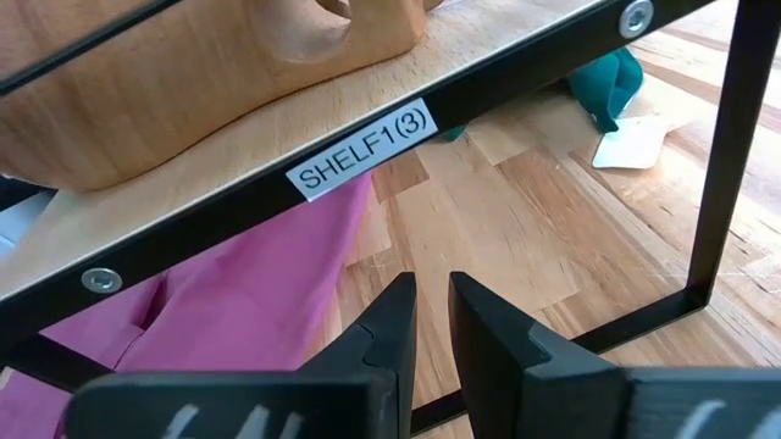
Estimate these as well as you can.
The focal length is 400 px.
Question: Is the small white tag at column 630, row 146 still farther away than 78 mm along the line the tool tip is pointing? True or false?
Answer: true

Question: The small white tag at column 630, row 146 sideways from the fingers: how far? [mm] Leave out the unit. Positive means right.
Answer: +133

